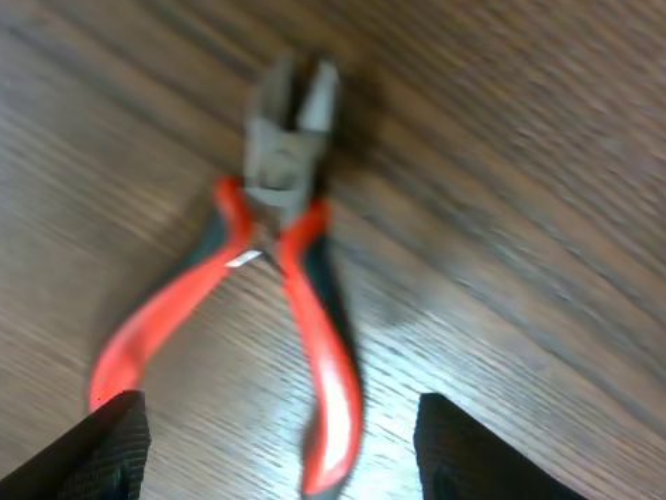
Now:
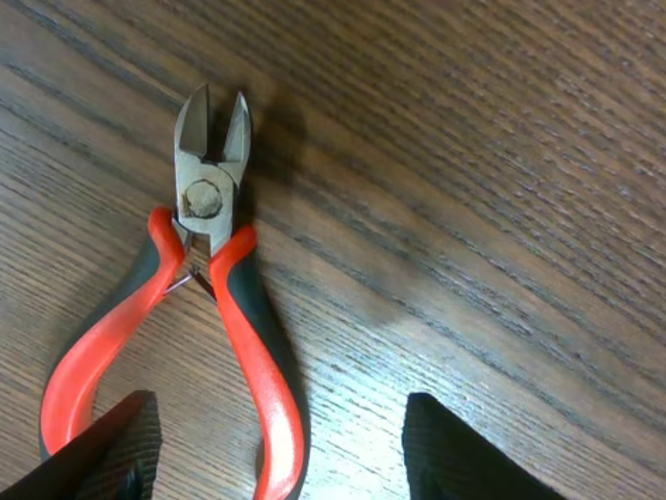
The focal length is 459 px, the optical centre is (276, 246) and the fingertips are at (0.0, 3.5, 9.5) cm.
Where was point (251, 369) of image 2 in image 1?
[309, 350]
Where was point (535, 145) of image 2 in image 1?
[627, 126]
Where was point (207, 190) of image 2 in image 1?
[283, 161]
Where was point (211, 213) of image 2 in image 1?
[286, 185]
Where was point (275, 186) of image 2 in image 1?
[349, 161]
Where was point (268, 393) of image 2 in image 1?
[328, 377]
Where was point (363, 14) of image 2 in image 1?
out of view
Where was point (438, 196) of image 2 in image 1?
[518, 176]
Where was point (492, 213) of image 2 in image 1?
[573, 196]
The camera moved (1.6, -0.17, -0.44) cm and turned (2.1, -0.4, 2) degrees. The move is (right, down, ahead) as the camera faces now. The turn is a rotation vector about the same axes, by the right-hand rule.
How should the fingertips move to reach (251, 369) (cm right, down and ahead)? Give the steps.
Same point in image 1: (309, 350)
Lens distortion: small
With the camera's turn undone = (309, 350) rotated by (-2.1, 0.4, -2) degrees = (316, 367)
Disparity in x = 316 − 251 = 65 px
Pixels from centre = 316 − 276 = 40 px
Depth = (focal length × move right − pixels from centre × move ahead) ÷ disparity = (459 × 1.6 − 40 × (-0.44)) ÷ 65 = (734.4 − (-17.6)) ÷ 65 = 752 ÷ 65 = 11.6 cm
Right of the camera = (x − centre x) × depth ÷ focal length = (251 − 276) × 11.6 ÷ 459 = -0.6 cm
Down from the camera = (y − centre y) × depth ÷ focal length = (369 − 246) × 11.6 ÷ 459 = 3.1 cm
From the fingertips = (right, down, depth) − fingertips = (-0.6, 3.1, 11.6) − (0.0, 3.5, 9.5) = (-0.6, -0.4, 2.1) cm
Between the fingers? no
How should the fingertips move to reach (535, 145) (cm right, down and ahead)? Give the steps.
Same point in image 1: (627, 126)
Lens distortion: small
With the camera's turn undone = (627, 126) rotated by (-2.1, 0.4, -2) degrees = (625, 131)
Disparity in x = 625 − 535 = 90 px
Pixels from centre = 625 − 276 = 349 px
Depth = (focal length × move right − pixels from centre × move ahead) ÷ disparity = (459 × 1.6 − 349 × (-0.44)) ÷ 90 = (734.4 − (-153.56)) ÷ 90 = 887.96 ÷ 90 = 9.9 cm
Right of the camera = (x − centre x) × depth ÷ focal length = (535 − 276) × 9.9 ÷ 459 = 5.6 cm
Down from the camera = (y − centre y) × depth ÷ focal length = (145 − 246) × 9.9 ÷ 459 = -2.2 cm
From the fingertips = (right, down, depth) − fingertips = (5.6, -2.2, 9.9) − (0.0, 3.5, 9.5) = (5.6, -5.7, 0.4) cm
Between the fingers? no
